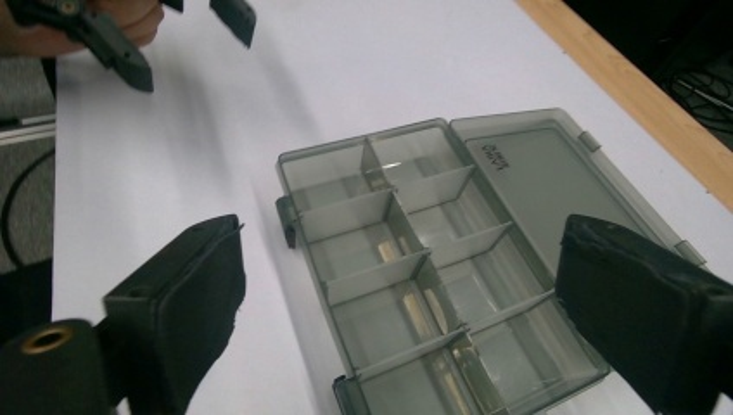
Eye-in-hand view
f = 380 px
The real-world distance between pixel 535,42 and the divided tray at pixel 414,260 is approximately 0.339 m.
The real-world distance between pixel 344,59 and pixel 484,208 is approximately 0.215 m.
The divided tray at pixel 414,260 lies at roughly 0.226 m from the camera.
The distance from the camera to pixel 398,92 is 0.358 m.
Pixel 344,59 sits 0.376 m from the camera.
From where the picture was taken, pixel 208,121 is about 0.316 m away.
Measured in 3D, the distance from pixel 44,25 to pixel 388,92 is 0.250 m.
